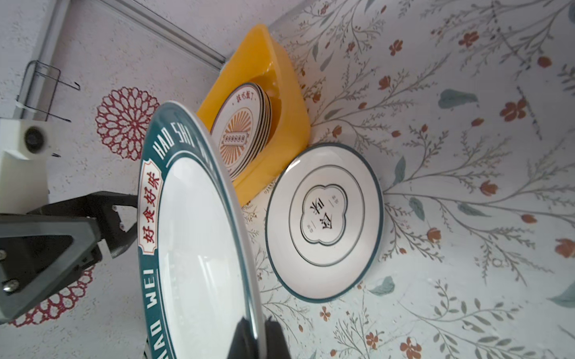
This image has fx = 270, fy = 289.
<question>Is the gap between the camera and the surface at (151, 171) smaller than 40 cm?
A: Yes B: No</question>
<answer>A</answer>
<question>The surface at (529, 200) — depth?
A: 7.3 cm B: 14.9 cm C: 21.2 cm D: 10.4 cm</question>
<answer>C</answer>
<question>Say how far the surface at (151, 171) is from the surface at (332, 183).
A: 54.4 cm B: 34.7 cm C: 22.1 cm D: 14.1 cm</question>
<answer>C</answer>
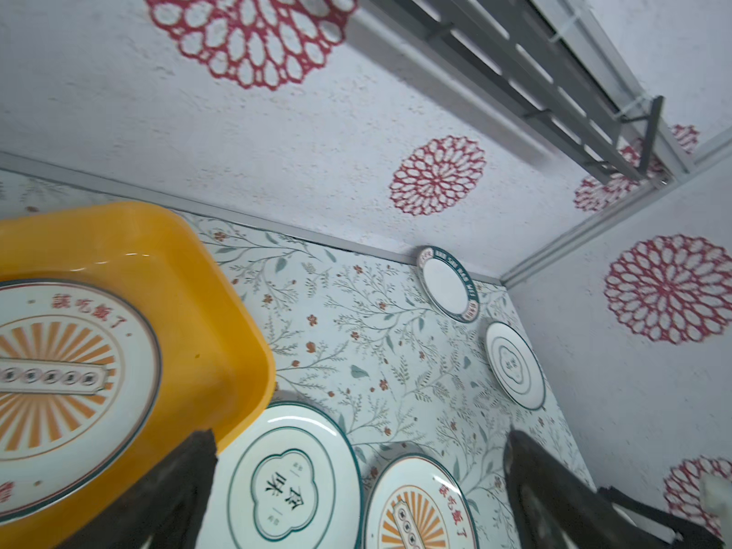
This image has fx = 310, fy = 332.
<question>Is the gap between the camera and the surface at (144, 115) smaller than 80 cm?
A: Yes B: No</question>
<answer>A</answer>
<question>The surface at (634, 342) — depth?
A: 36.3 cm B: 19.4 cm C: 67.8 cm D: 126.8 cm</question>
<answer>C</answer>
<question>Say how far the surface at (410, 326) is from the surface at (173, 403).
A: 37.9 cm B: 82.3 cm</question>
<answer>A</answer>
